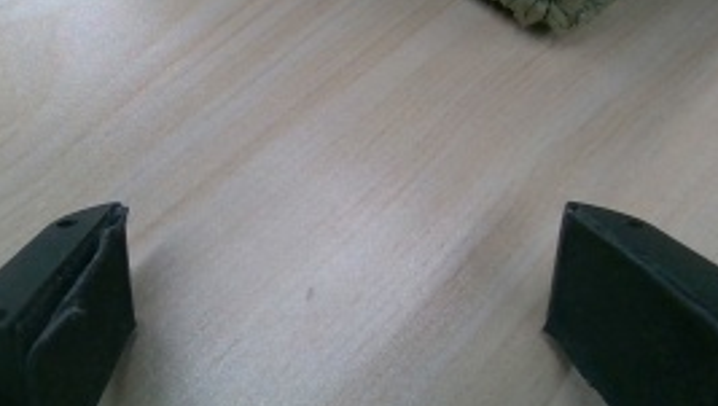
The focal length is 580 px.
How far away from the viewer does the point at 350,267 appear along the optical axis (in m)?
0.14

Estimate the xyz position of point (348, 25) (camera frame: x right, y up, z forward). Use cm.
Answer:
(-0.4, 5.2, 17.1)

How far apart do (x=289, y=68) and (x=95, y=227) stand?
9.3cm

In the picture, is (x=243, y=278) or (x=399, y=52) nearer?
(x=243, y=278)

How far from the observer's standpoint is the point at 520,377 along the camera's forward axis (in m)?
0.12

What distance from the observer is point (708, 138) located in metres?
0.17

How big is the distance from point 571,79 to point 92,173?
0.13 metres

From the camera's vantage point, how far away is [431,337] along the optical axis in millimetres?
131

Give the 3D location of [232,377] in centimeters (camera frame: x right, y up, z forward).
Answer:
(-2.7, -3.7, 12.0)

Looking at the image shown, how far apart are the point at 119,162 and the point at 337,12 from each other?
78mm

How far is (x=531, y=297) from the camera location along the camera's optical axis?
12.4cm

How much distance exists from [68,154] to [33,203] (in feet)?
0.05

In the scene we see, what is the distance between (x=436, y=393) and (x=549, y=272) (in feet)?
0.11

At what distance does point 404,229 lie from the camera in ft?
0.47

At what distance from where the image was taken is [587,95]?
0.552ft

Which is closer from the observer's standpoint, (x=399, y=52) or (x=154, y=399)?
(x=154, y=399)

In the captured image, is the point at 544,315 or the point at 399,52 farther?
the point at 399,52

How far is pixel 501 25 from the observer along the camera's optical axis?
0.18 metres

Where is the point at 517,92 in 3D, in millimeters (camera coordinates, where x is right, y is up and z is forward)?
(43, 30, 166)

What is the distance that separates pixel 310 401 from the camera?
0.395 feet

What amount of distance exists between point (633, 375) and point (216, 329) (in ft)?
0.26
